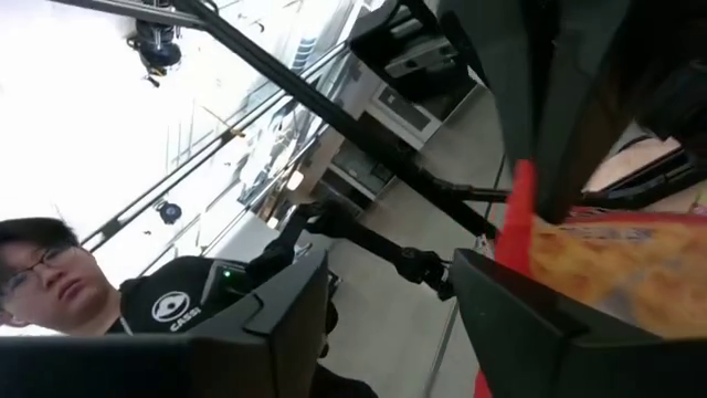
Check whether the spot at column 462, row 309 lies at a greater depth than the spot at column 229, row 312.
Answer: Yes.
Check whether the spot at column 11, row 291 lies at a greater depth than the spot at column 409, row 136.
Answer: No.
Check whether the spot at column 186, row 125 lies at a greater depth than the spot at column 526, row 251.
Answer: Yes.
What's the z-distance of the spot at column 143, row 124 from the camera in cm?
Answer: 300.8 cm.
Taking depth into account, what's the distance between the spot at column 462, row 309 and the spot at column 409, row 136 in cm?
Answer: 574.3 cm.
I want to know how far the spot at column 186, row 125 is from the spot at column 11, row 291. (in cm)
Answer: 313.2 cm.
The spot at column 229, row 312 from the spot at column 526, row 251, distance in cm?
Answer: 7.5 cm.
